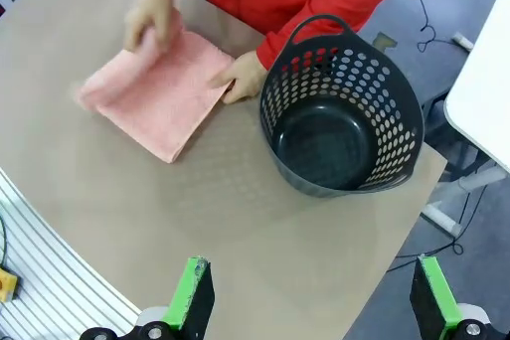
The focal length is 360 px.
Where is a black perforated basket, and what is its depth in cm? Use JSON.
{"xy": [341, 113], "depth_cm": 70.6}
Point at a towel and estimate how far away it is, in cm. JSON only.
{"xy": [153, 91], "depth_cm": 66.9}
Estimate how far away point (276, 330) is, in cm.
61.5
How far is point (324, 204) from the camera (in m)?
0.675
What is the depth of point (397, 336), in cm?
154.0
